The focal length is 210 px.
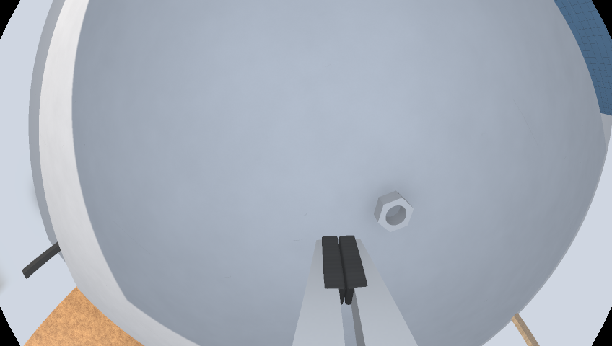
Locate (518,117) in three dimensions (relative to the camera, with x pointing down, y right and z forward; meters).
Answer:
(-0.054, 0.208, 0.121)

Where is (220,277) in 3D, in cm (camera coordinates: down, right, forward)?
(11.2, -9.1, 19.0)

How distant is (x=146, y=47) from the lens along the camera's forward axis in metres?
0.122

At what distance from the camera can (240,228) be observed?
0.167 m

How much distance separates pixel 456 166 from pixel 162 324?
51.9 centimetres

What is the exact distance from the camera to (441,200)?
150 mm

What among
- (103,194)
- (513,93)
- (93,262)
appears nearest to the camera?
(513,93)

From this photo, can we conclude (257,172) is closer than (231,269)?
Yes

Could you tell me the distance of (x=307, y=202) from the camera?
0.513ft

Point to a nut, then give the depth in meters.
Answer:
[396,218], 0.151 meters

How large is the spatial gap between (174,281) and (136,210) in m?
0.103

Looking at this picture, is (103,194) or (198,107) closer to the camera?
(198,107)

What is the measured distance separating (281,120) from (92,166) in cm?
25.5

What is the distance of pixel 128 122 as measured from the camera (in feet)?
0.471

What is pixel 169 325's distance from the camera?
25.3cm

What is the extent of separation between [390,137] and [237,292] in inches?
8.51

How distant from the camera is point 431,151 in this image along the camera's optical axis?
139 mm

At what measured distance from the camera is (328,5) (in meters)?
0.112
